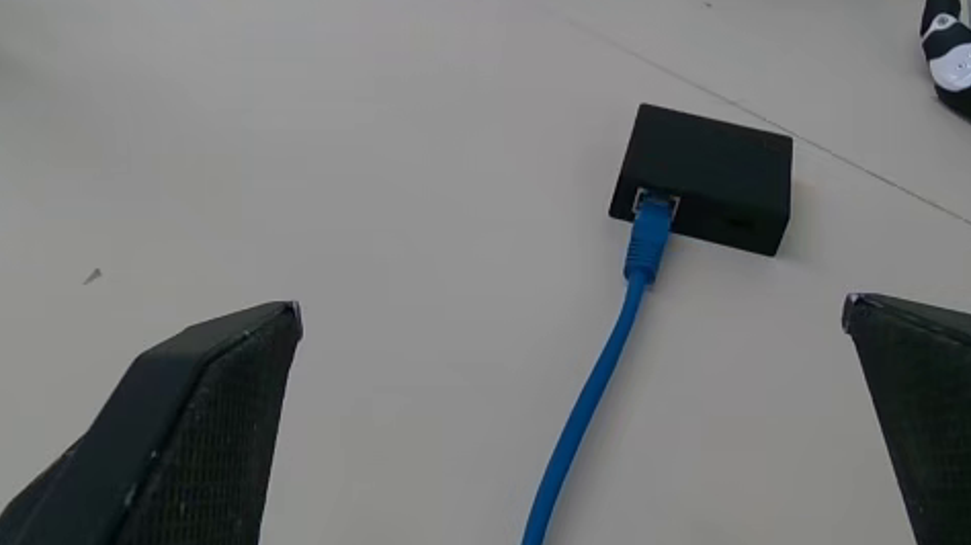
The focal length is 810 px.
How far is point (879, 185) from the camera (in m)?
0.300
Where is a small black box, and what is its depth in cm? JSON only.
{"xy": [724, 171], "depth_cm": 26.9}
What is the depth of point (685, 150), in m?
0.276
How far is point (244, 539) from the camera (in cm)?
8.1
